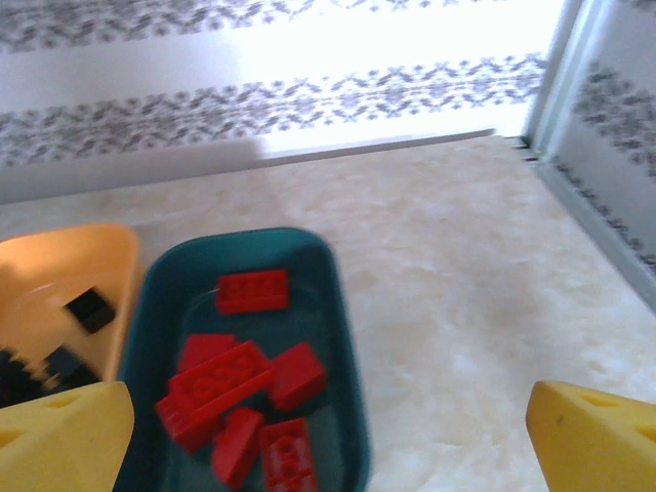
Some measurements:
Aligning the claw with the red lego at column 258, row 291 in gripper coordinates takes 64 mm to the left and 126 mm down.
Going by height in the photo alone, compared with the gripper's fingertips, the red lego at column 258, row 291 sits higher.
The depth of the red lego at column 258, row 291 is 377 mm.
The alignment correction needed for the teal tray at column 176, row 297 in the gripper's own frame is 139 mm to the left and 129 mm down.
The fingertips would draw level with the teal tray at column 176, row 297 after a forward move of 247 mm.
